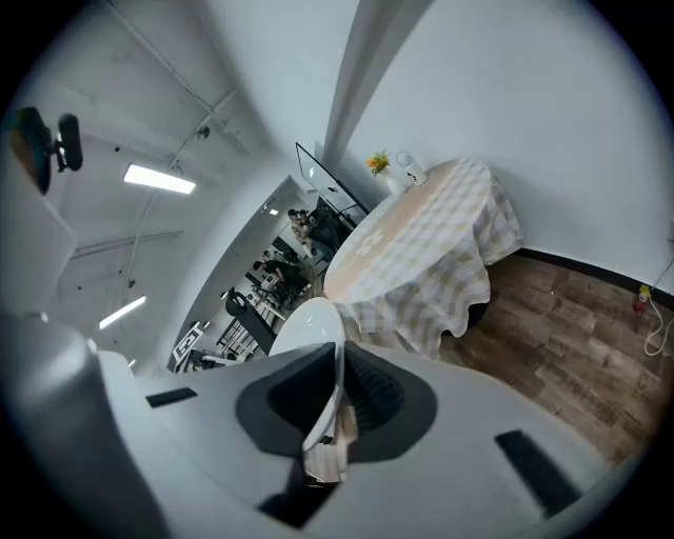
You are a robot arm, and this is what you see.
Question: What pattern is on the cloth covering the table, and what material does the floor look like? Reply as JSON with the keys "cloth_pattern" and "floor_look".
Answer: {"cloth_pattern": "checkered", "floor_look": "wood planks"}

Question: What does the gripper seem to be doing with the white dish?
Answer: Holding or moving it

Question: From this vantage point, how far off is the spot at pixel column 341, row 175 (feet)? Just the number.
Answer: 6.8

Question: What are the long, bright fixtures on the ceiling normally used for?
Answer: Lighting the room

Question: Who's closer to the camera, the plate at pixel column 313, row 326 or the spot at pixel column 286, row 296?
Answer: plate at pixel column 313, row 326

